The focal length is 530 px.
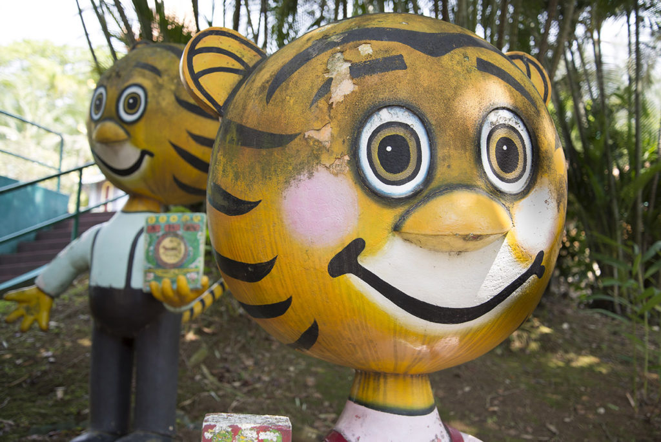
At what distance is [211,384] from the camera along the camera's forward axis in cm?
372

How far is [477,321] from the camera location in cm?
132

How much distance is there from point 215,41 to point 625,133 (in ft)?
16.3

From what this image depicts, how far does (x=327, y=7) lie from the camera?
4.29 m

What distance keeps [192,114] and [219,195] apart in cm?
104

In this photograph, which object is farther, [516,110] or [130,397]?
[130,397]

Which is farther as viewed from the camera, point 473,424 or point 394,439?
point 473,424

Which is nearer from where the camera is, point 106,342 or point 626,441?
point 106,342

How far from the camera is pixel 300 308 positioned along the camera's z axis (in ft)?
4.32

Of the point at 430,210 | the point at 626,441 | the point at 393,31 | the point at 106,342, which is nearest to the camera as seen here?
the point at 430,210

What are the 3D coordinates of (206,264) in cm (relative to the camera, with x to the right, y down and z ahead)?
(-113, 40, 482)

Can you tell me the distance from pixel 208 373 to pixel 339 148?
10.1ft

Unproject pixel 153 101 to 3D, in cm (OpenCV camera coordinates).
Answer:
(-78, -52, 231)

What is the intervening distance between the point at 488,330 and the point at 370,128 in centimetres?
61

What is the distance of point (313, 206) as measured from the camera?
1.23 metres

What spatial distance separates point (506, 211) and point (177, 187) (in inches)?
65.9

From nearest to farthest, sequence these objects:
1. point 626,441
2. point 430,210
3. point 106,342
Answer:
point 430,210 → point 106,342 → point 626,441

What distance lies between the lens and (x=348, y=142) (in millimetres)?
1223

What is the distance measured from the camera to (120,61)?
2453 millimetres

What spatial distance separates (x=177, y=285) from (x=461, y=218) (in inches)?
56.5

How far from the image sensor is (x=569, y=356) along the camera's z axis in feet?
14.0

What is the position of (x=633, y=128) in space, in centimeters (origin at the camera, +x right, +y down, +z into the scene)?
(371, -113, 644)

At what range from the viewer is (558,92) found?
16.5 ft
